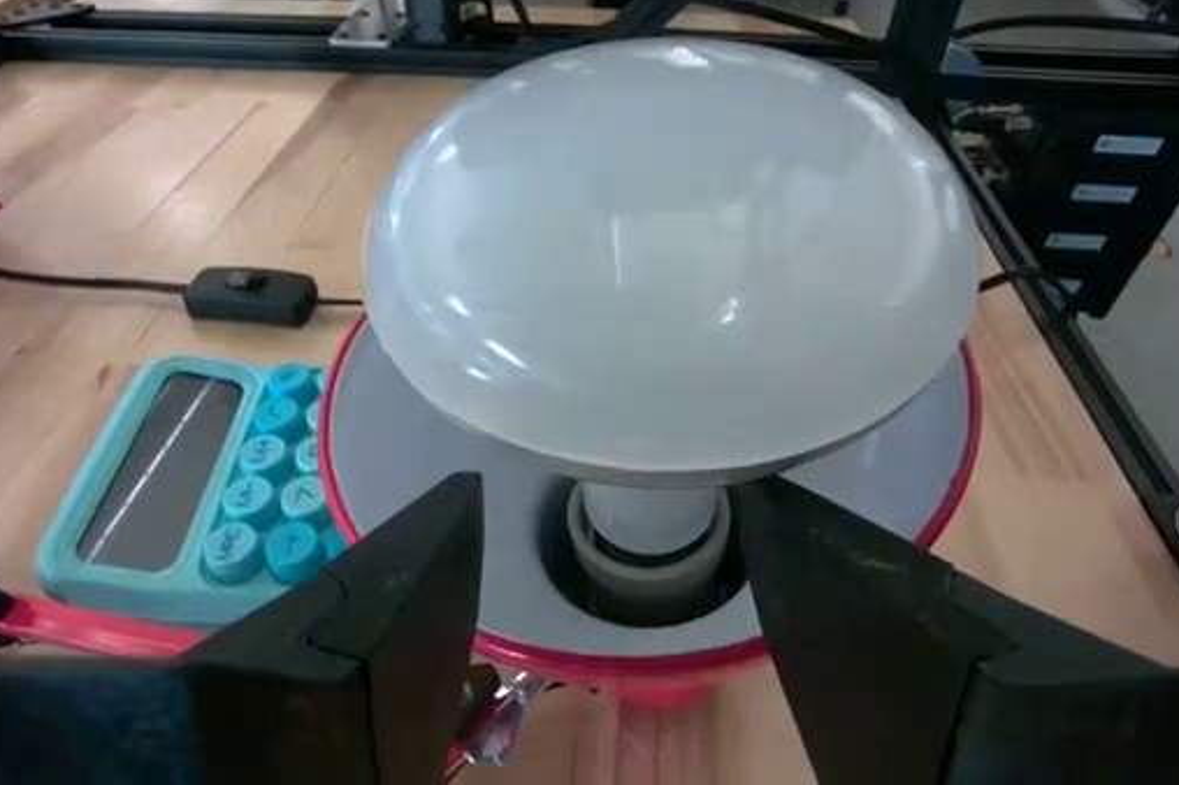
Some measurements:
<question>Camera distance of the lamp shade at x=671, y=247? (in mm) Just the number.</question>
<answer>107</answer>
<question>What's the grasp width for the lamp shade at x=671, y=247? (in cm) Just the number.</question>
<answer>8.9</answer>
